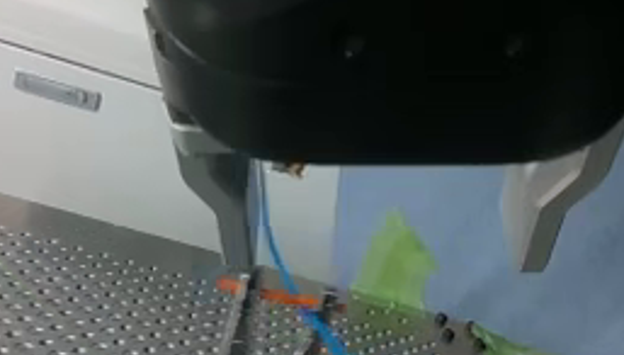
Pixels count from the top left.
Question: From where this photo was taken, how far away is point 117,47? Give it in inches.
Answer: 45.1 in

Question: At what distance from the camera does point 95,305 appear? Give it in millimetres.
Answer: 512 mm

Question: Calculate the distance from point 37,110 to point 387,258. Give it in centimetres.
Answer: 62.9 cm

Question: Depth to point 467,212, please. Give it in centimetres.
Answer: 96.7 cm

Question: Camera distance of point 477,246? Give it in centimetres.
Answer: 92.1 cm

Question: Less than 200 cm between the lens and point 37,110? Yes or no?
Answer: yes

